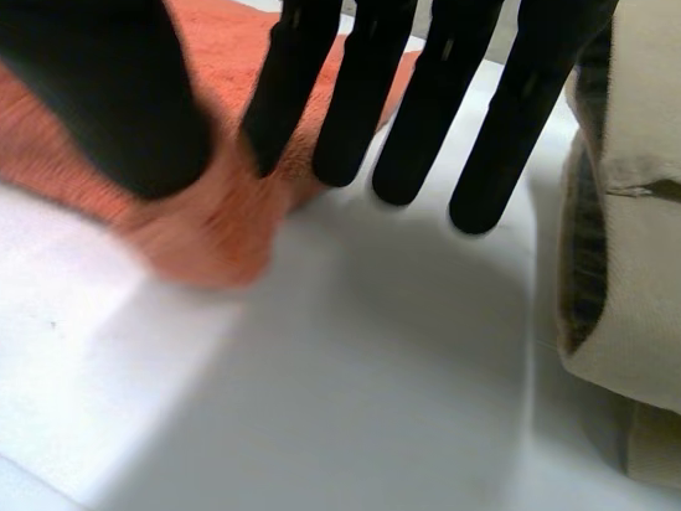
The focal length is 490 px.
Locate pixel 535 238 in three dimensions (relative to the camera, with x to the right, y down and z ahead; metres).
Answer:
(0.076, -0.007, 0.194)

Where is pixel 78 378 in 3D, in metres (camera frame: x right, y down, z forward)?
(-0.059, 0.028, 0.108)

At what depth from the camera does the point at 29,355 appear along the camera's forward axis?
110 millimetres

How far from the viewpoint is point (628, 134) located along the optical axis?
11.4 centimetres

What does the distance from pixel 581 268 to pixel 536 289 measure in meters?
0.015

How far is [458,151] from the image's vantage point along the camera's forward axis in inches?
9.51

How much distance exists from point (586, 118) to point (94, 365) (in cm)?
16.0

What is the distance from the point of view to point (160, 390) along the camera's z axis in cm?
11.1

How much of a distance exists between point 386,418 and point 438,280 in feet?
0.176

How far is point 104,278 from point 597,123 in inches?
5.99

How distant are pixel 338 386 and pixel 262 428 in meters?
0.022

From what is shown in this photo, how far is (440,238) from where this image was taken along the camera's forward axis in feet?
0.577

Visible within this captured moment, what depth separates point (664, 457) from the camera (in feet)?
0.397

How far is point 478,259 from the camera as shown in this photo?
17.2 cm

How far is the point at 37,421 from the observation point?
0.330 feet

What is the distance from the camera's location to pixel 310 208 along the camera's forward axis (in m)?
0.172

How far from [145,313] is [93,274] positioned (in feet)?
0.064

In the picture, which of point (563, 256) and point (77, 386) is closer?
point (77, 386)

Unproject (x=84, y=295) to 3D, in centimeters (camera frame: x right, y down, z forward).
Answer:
(-6.6, 1.1, 12.4)

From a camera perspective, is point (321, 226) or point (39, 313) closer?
point (39, 313)

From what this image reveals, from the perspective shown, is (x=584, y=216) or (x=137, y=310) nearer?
(x=137, y=310)
